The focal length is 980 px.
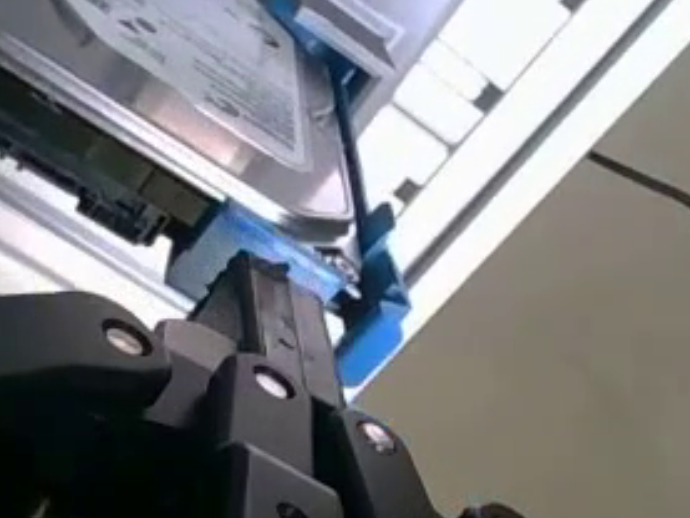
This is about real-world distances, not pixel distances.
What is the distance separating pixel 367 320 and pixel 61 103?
0.066 meters

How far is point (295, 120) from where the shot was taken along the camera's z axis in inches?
8.77

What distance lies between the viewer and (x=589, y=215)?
50.49 inches

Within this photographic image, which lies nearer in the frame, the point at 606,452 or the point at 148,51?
the point at 148,51

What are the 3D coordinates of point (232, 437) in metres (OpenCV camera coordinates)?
(-0.012, 0.018, 0.099)

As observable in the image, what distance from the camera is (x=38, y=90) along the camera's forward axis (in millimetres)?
163

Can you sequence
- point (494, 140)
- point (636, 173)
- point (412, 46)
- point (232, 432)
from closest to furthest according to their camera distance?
1. point (232, 432)
2. point (412, 46)
3. point (494, 140)
4. point (636, 173)

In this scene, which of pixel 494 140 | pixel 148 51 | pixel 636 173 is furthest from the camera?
pixel 636 173

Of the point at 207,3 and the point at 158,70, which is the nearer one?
the point at 158,70

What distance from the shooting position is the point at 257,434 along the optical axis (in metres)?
0.102

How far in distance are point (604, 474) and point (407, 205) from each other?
1228mm

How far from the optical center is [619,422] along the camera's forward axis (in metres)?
1.433

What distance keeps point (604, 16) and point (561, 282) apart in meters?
1.021

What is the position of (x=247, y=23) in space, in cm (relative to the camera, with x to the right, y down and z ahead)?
(-2.6, -6.1, 26.4)

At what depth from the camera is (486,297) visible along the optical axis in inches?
52.32

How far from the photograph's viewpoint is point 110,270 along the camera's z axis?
348mm

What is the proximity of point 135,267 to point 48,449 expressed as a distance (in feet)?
0.848

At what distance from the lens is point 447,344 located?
136.1 centimetres

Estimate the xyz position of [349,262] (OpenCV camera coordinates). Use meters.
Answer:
(0.001, 0.001, 0.186)

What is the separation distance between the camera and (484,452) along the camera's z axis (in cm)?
144.5

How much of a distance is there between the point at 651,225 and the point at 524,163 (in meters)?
1.003

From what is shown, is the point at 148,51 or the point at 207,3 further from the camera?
the point at 207,3
